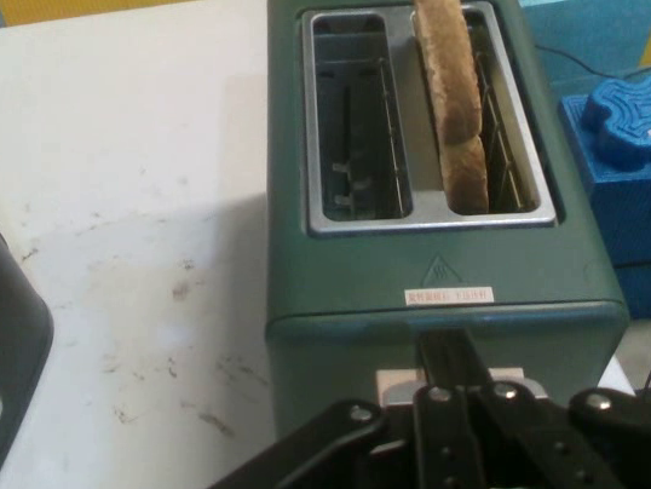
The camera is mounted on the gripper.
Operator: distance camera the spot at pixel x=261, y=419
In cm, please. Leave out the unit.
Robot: 39.8
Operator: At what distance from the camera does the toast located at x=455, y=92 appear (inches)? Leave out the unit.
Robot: 10.2
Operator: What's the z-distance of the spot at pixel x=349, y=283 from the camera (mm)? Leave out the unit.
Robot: 257
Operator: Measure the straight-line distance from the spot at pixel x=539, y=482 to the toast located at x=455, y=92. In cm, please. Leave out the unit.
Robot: 17.3
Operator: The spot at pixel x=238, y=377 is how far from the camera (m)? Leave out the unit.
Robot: 0.414
